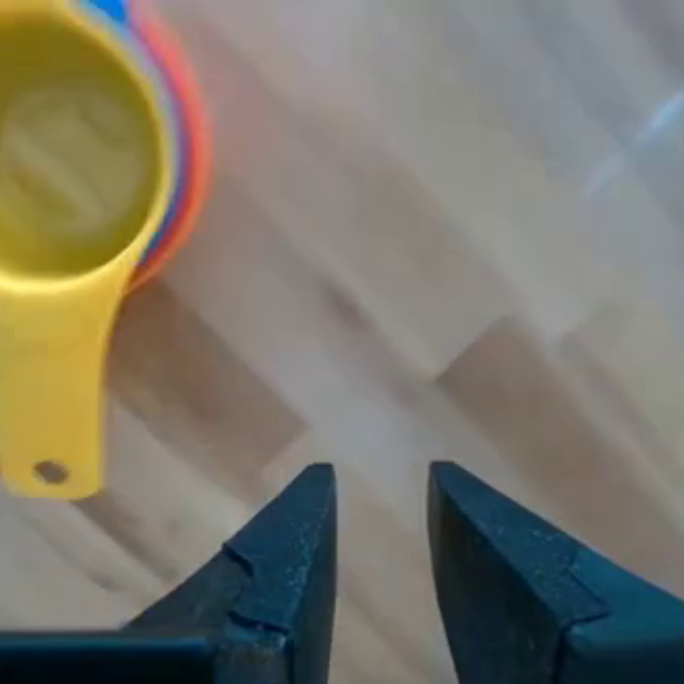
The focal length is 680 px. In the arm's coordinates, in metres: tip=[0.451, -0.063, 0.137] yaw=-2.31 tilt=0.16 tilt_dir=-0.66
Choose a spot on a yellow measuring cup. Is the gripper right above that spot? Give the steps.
Yellow measuring cup: pixel (15, 144)
Going straight down, the gripper lands at: (360, 348)
Error right in the image ≈ -0.104 m
Error up in the image ≈ 0.068 m
Image right, in the arm's axes = (cos(yaw), sin(yaw)) = (cos(-2.31), sin(-2.31)) = (-0.674, -0.739)
Image up, in the arm's axes = (-sin(yaw), cos(yaw)) = (0.739, -0.674)
Move = error right × image right + error up × image up = -0.104 × (-0.674, -0.739) + 0.068 × (0.739, -0.674) = (0.120, 0.031) m
Goal = tip + move = (0.451, -0.063) + (0.120, 0.031) = (0.571, -0.032) m
Distance to move = √(0.120² + 0.031²) = 0.124 m
Lined up (within 0.02 m)? 0.124 ≥ 0.02, so no
